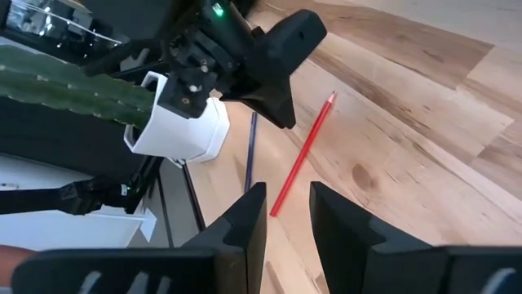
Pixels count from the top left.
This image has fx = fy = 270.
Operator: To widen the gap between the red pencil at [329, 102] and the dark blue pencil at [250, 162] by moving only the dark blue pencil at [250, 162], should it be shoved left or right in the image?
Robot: left
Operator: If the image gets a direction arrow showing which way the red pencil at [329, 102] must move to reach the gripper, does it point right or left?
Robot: left
